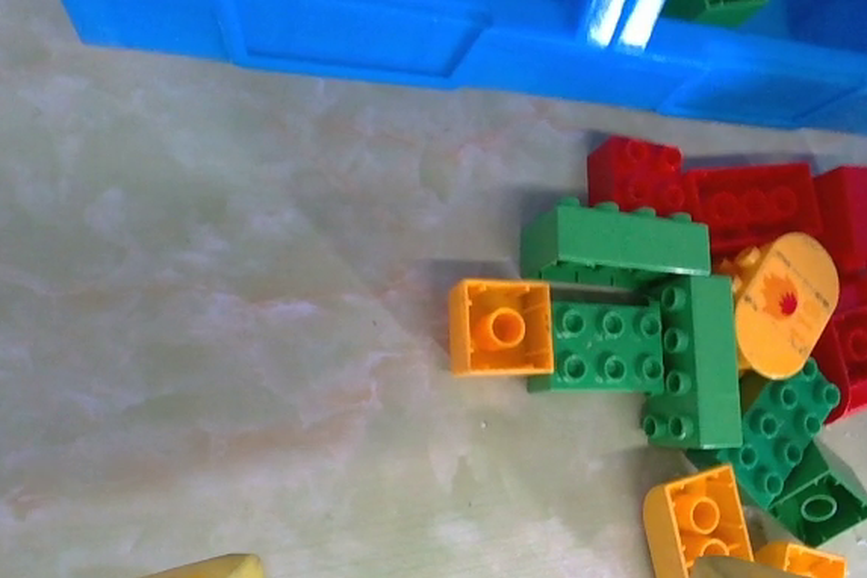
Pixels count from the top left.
Along where the gripper points, the separation between its tips and the single-stud orange brick at (x=501, y=324) is 11.9cm.
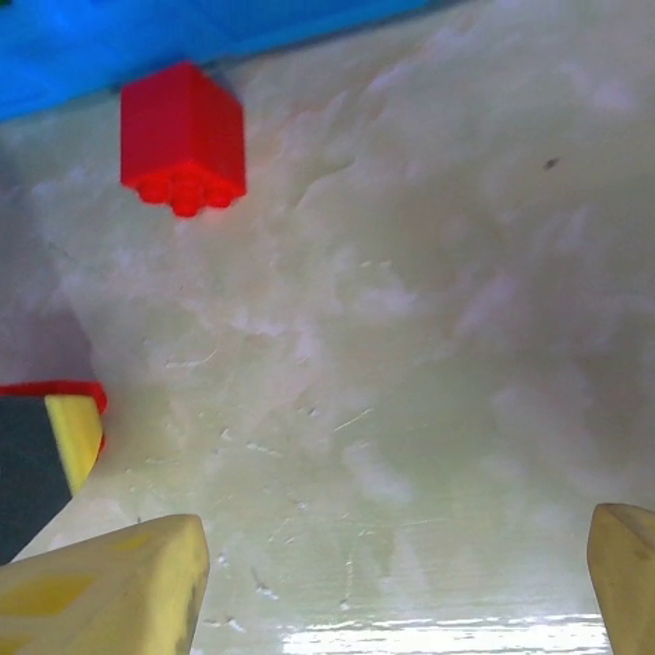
Along where the gripper points, the separation between its tips and the loose red lego at (x=183, y=137) is 11.9cm.
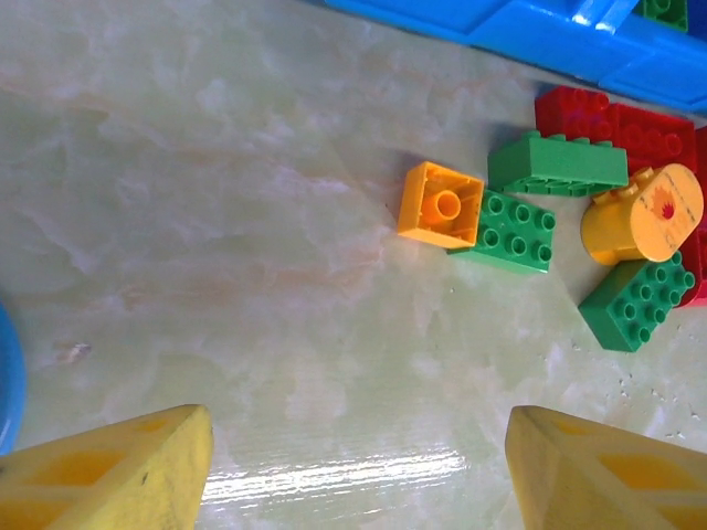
Along where the gripper points, the separation between its tips and the orange brick at (x=440, y=203) is 12.3cm.
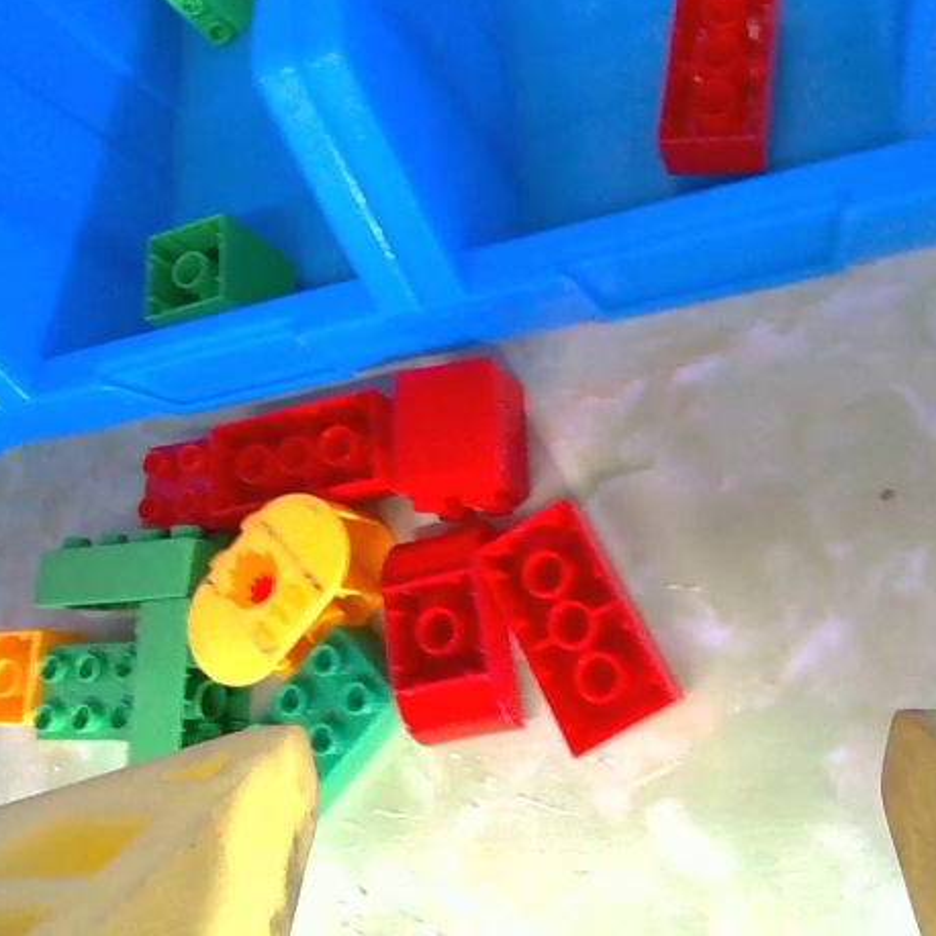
Along where the gripper points, the separation between its tips and the red brick at (x=722, y=64) is 20.6cm.
